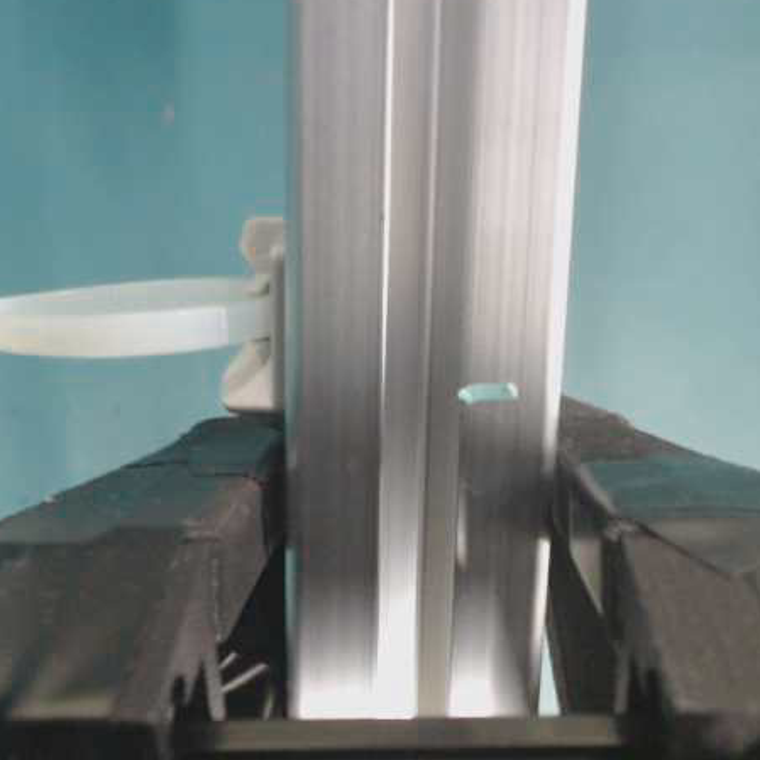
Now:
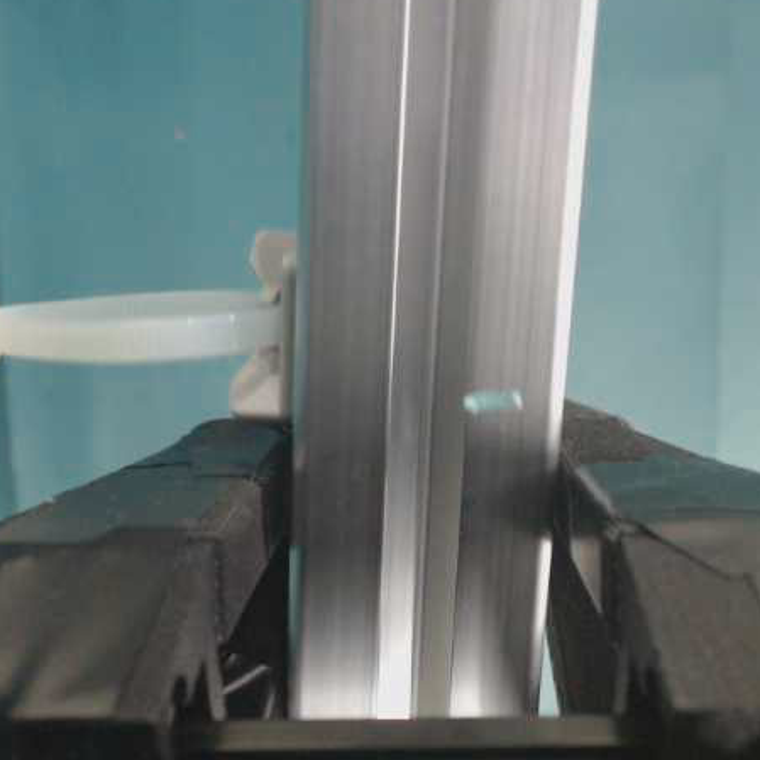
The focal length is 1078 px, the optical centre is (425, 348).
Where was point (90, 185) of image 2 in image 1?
[62, 162]
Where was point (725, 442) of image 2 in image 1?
out of view
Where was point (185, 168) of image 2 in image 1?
[172, 142]
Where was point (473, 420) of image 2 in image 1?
moved
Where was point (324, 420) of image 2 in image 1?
moved
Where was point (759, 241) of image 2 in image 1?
out of view
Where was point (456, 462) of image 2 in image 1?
moved
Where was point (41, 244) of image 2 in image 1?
[5, 231]
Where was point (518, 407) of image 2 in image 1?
moved
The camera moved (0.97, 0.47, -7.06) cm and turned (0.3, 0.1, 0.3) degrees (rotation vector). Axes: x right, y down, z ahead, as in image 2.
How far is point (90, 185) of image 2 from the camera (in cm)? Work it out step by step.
In image 1: (62, 162)
Lens distortion: small
With the camera's turn undone = (62, 162) rotated by (-0.3, -0.1, -0.3) degrees = (59, 170)
Parallax in x = 59 − 90 = -31 px
Pixels from centre = 59 − 425 = -366 px
Depth = (focal length × move right − pixels from centre × move ahead) ÷ parallax = (1078 × 0.97 − (-366) × (-7.06)) ÷ (-31) = (1045.66 − 2583.96) ÷ (-31) = -1538.3 ÷ (-31) = 49.6 cm
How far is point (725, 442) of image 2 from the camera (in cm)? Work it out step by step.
In image 1: out of view, so can't triangulate
Estimated depth ≈ 51.9 cm
